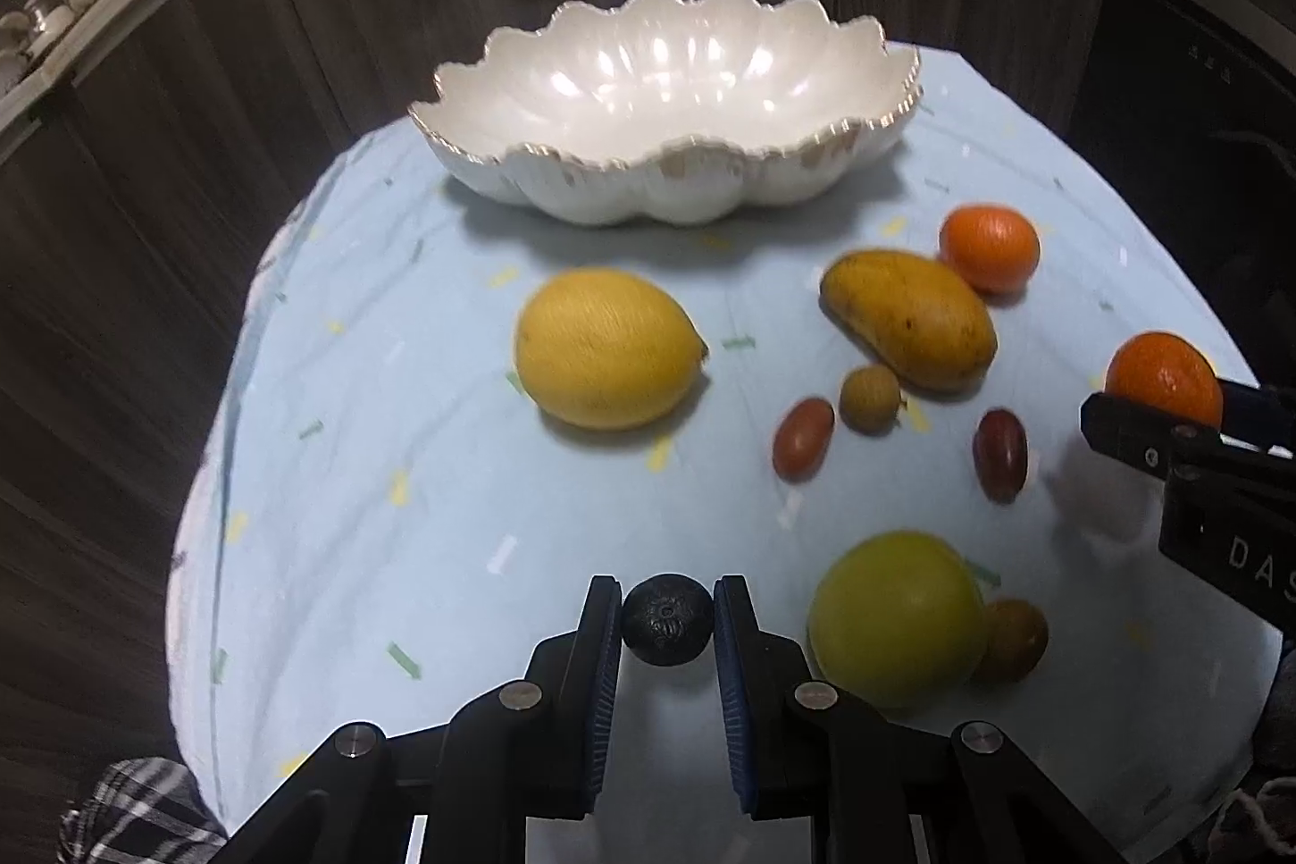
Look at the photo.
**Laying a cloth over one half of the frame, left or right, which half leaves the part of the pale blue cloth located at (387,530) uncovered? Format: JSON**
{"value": "right"}

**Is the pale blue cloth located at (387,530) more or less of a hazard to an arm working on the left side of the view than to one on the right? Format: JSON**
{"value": "more"}

